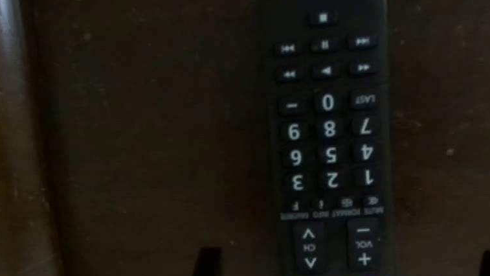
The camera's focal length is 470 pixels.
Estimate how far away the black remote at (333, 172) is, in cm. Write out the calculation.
True size ~ 4.8 cm
Opposite edges: (275, 175), (390, 171)
Size in the image = sqrt((390 - 275)**2 + (175 - 171)**2) = 115 px
Distance from the camera = focal length * true size / size in the image = 470 * 4.8 / 115 = 19.6 cm
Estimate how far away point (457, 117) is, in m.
0.21
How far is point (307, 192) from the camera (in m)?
0.20
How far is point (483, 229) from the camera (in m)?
0.22
